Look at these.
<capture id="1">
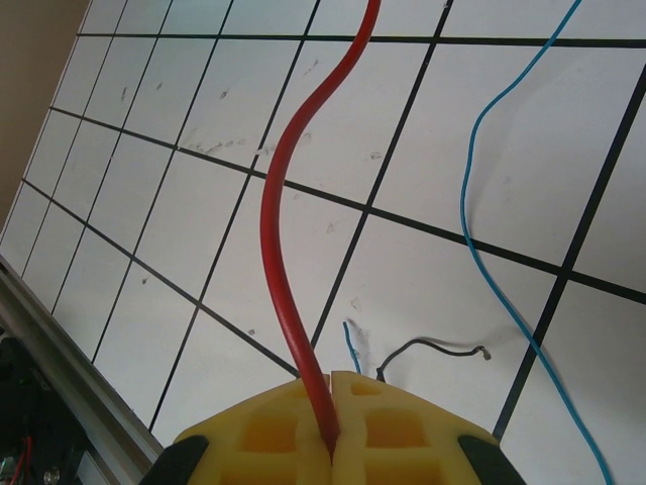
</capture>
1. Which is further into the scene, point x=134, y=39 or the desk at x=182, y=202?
point x=134, y=39
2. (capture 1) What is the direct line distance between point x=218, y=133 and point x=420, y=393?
234 millimetres
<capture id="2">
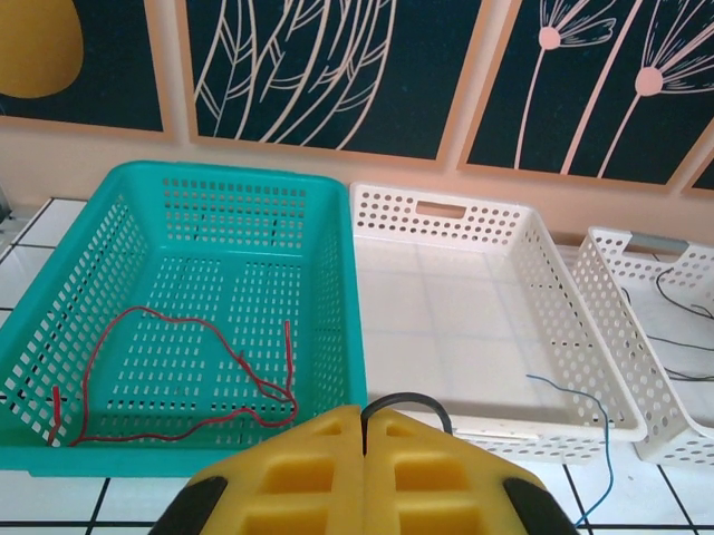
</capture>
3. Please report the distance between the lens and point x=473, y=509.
59 millimetres
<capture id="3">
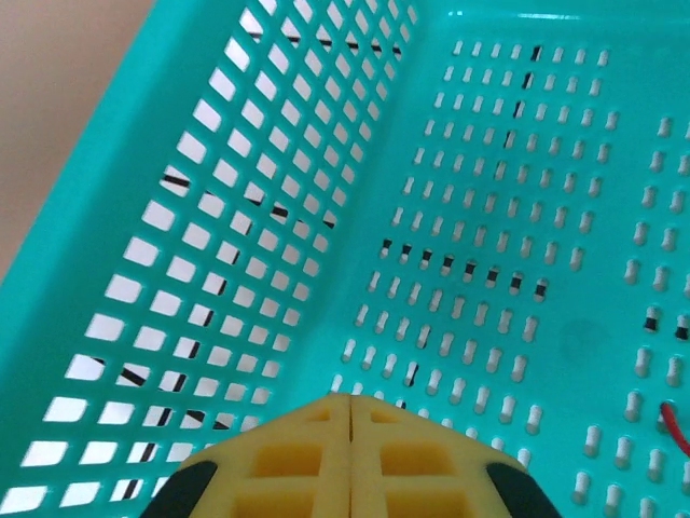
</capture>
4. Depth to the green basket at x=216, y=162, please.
125 millimetres
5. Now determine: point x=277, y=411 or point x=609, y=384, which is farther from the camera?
point x=277, y=411
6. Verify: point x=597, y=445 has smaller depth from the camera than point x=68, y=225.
no
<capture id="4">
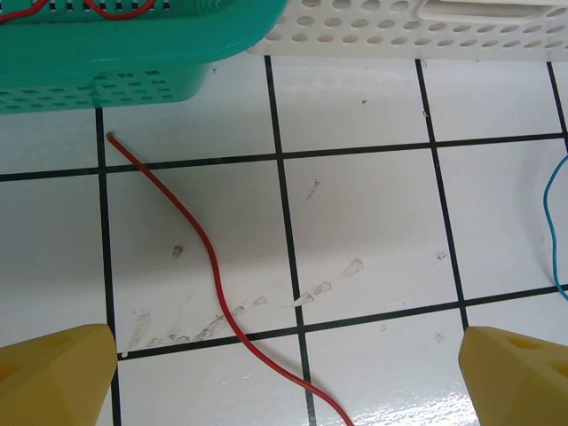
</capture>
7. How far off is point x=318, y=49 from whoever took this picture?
212 millimetres
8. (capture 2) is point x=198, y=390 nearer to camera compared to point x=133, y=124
yes
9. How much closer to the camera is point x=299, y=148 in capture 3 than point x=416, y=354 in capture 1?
36 millimetres
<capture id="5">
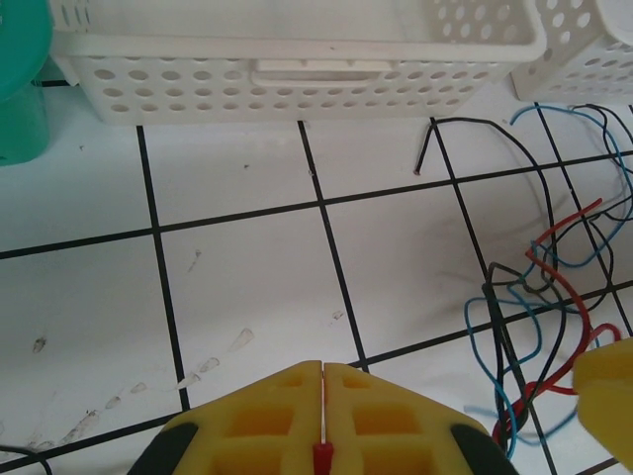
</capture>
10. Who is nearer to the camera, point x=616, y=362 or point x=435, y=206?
point x=616, y=362
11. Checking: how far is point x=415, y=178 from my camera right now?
269 millimetres
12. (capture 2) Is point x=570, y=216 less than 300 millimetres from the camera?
no
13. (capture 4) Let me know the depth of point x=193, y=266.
192 millimetres
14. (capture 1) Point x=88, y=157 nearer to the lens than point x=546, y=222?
no
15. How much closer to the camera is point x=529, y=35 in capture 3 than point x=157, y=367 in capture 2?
231 millimetres
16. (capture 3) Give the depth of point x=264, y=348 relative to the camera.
157 millimetres
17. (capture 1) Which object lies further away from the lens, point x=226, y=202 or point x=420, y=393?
point x=226, y=202
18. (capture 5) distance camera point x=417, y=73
220 millimetres
